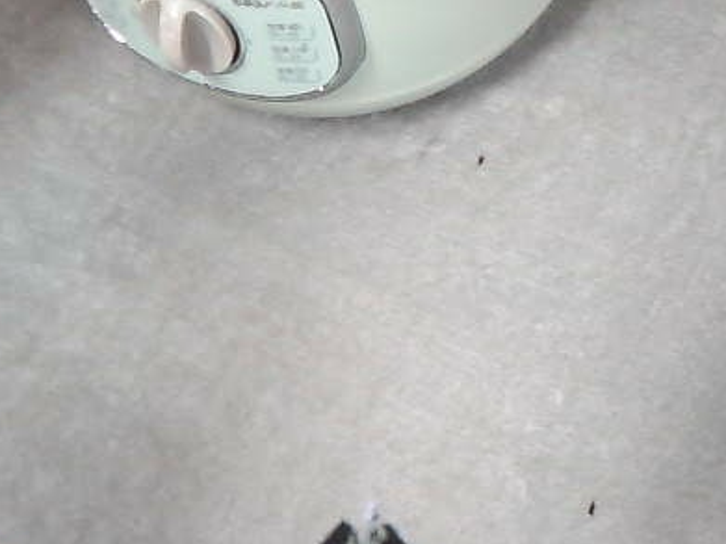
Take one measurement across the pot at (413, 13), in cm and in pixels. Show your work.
Actual size ≈ 18.3 cm
Edge pixels: (104, 27), (531, 27)
Apparent size = 531 − 104 = 427 px
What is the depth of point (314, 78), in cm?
33.1
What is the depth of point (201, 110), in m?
0.406
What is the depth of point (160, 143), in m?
0.403
